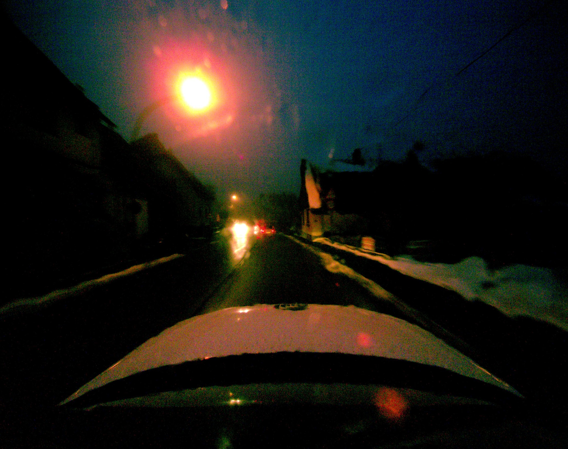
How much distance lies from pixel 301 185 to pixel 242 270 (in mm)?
15962

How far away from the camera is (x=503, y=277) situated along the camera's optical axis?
5850 mm

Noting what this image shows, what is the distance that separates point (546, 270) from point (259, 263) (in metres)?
9.53

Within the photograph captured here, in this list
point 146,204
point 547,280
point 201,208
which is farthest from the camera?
point 201,208

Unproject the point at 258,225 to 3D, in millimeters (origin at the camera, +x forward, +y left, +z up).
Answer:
(39518, 5542, -416)

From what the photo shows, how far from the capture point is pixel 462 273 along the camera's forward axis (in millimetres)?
6068

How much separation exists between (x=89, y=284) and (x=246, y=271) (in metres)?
4.27

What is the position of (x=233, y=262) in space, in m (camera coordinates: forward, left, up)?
(8.77, 2.23, -1.58)

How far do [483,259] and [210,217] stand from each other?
22123 millimetres

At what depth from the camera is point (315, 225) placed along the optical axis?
16513 millimetres

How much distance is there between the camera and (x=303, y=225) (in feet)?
73.3

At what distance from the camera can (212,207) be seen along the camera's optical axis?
76.2 ft

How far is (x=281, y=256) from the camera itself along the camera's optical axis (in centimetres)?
1001

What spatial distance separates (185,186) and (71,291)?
63.5 feet

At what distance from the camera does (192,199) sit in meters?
22.7

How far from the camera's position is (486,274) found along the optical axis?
6119 mm

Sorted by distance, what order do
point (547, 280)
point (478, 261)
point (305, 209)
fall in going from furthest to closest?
point (305, 209), point (478, 261), point (547, 280)

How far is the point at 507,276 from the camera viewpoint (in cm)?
601

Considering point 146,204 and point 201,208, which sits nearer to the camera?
point 146,204

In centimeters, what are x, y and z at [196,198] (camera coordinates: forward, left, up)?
(2373, 1020, 270)

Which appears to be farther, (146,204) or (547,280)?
(146,204)

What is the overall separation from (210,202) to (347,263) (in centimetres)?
1951

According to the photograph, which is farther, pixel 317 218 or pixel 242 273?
pixel 317 218
